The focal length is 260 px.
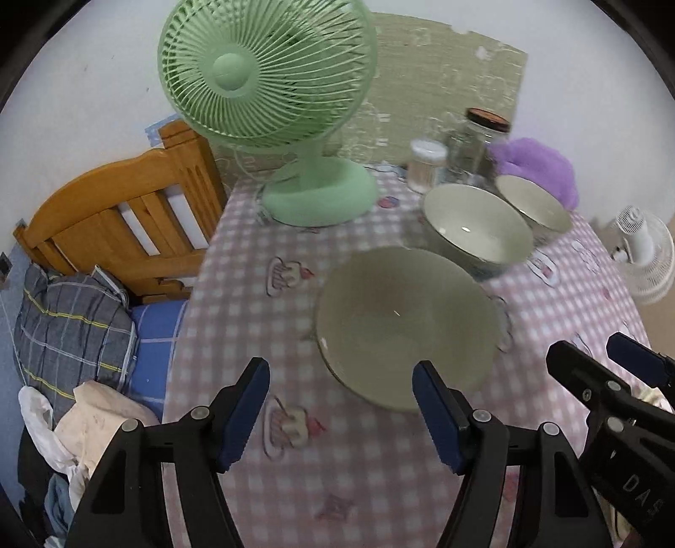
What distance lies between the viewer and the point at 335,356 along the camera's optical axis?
0.15 meters

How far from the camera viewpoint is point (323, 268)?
28.1 cm

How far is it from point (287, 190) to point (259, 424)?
29.6 cm

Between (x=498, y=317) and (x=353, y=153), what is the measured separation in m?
0.35

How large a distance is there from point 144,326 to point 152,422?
11.53 inches

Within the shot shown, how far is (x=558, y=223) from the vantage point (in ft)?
0.85

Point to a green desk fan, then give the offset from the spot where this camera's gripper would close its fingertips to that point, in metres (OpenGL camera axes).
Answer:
(270,84), offset (-0.054, 0.197, -0.016)

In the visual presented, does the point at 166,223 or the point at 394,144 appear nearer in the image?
the point at 394,144

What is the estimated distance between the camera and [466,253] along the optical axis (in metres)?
0.20

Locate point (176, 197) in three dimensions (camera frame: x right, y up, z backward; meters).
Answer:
(-0.341, 0.203, -0.434)

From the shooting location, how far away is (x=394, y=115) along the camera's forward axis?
13.66 inches

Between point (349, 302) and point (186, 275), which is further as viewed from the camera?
point (186, 275)

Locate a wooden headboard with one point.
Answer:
(118, 211)

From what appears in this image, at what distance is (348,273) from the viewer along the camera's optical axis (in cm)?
18.9

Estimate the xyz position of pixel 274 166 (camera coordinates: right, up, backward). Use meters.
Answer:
(-0.119, 0.233, -0.419)

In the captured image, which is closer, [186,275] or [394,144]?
[394,144]

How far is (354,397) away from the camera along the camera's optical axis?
20.3 cm

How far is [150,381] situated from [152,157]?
1.657 feet

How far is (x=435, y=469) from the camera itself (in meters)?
0.16
